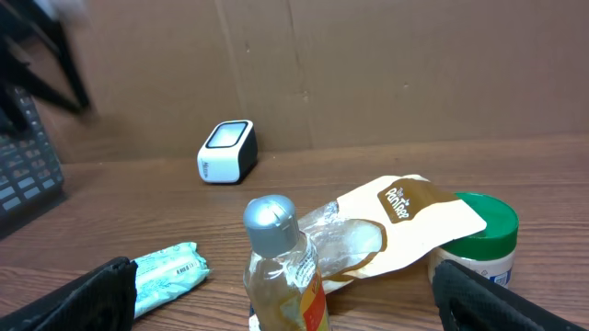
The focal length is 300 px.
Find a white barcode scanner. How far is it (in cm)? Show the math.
Location: (227, 153)
Opposite edges: (199, 152), (257, 152)
Size in the image = 257 - 199 = 58 px
Real size ≈ 11.6 cm
Depth = focal length * real size / size in the image = 300 * 11.6 / 58 = 60.0 cm
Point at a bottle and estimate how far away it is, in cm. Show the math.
Location: (281, 275)
Opposite edges: (245, 272), (317, 259)
Size in the image = sqrt((317 - 245)^2 + (272 - 259)^2) = 73 px
Real size ≈ 4.7 cm
Depth = focal length * real size / size in the image = 300 * 4.7 / 73 = 19.3 cm
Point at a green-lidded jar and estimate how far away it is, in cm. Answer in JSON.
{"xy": [483, 251], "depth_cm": 22.8}
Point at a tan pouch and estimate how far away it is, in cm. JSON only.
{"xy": [396, 217], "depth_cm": 28.8}
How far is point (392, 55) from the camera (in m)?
0.529
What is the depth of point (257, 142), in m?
0.637
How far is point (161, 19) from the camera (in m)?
0.617
